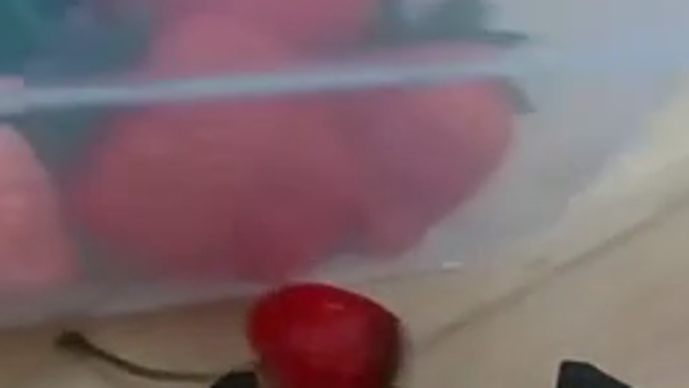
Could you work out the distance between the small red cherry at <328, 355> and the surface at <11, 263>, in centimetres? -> Around 4.4 centimetres.
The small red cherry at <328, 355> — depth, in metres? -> Around 0.118 metres.
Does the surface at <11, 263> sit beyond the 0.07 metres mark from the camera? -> Yes.
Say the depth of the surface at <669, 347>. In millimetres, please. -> Maybe 154 millimetres.
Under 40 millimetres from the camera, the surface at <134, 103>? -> No.
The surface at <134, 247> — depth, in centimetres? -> 11.4 centimetres.
